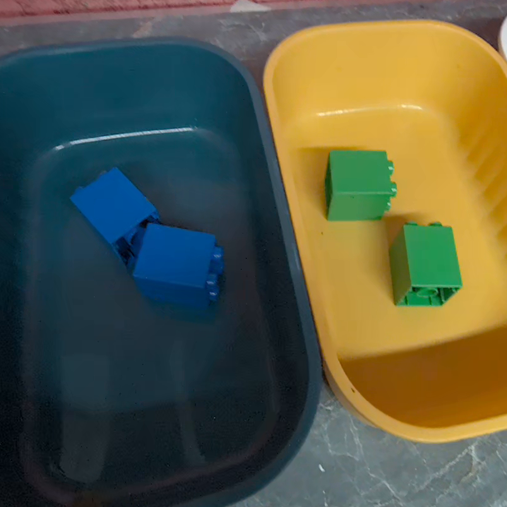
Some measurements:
Operator: Suppose you stand behind the camera facing the same way. Which shoulder, right or left, is the green block @ x=360, y=189 closer to?
Robot: Right
Operator: Turning the photo upside down by spinning it 180 degrees, on which side would the mustard yellow plastic tub @ x=490, y=362 appear, left or right?
Robot: Left
